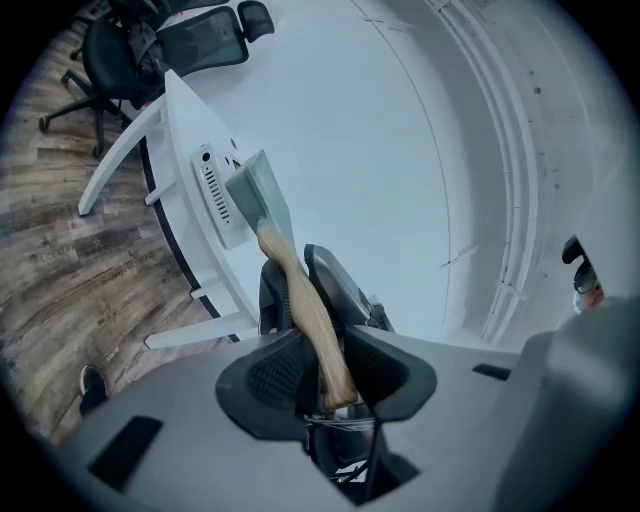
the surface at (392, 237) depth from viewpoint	108.0 cm
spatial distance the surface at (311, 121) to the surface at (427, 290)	172.9 cm
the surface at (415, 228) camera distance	109.2 cm
